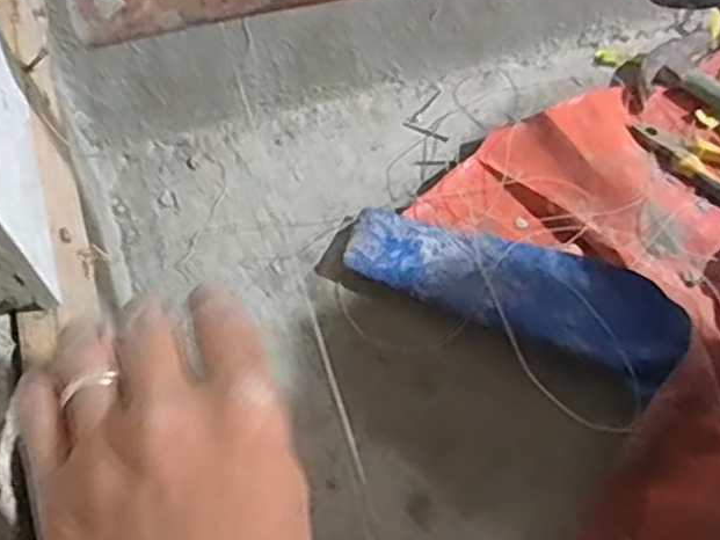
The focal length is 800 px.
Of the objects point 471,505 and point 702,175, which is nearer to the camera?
point 471,505

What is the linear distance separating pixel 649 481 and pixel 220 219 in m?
0.479

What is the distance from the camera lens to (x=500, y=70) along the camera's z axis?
36.22 inches

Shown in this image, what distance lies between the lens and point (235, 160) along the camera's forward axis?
869 millimetres

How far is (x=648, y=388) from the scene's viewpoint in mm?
702

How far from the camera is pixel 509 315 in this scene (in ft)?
2.432

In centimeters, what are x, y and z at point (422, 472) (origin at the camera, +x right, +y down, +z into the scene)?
(5.5, 17.9, 71.4)

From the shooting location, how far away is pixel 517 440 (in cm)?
71.6

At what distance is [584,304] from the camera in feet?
2.461

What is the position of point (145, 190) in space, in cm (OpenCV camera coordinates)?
(-23.3, -8.7, 85.5)

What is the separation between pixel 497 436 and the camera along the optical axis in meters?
0.721

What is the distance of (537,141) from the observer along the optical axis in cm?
85.0

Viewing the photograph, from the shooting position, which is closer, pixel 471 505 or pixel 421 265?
pixel 471 505

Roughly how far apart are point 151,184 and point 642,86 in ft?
1.843

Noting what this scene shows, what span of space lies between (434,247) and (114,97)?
0.353m

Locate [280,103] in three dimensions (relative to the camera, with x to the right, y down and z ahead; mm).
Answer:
(-89, -186, 877)

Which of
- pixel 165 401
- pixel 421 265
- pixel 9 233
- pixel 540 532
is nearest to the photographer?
pixel 165 401

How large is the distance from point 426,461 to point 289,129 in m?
0.393

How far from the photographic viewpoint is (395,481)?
711 mm

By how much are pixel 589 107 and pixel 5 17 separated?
0.618 meters

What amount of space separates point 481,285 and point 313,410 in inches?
7.78

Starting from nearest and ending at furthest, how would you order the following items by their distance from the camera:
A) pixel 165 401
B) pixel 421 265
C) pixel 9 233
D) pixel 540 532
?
pixel 165 401
pixel 9 233
pixel 540 532
pixel 421 265

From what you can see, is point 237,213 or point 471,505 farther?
point 237,213
